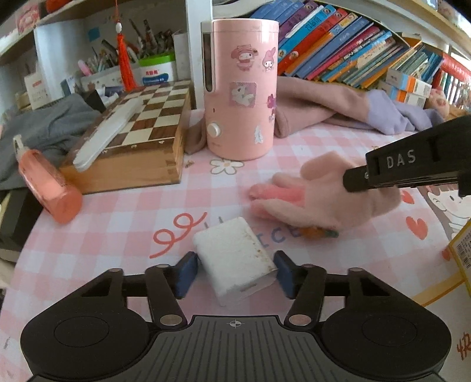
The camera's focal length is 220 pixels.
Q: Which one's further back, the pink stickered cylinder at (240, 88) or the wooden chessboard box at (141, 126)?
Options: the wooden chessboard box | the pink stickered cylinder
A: the wooden chessboard box
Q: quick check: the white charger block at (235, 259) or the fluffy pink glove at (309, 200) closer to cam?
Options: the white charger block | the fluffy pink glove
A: the white charger block
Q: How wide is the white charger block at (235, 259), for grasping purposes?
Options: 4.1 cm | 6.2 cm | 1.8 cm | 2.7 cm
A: 4.1 cm
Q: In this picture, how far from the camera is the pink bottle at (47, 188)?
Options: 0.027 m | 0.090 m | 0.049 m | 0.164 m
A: 0.164 m
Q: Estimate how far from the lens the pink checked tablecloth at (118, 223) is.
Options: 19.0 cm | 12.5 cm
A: 19.0 cm
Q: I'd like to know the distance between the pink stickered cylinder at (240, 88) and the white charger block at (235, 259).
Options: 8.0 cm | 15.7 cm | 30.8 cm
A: 15.7 cm
